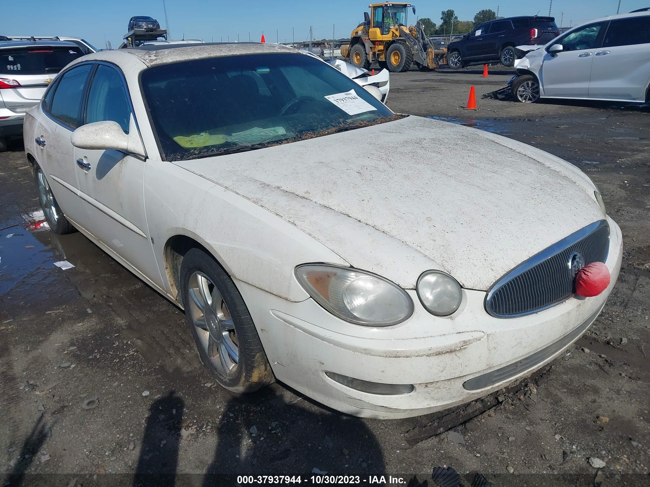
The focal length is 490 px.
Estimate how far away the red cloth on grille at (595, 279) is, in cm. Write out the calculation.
Edges: (575, 279), (610, 279)
Real span ≈ 14.6 cm
Apparent span = 610 − 575 = 35 px
Distance from the camera = focal length × real span / apparent span = 490 × 14.6 / 35 = 204.4 cm
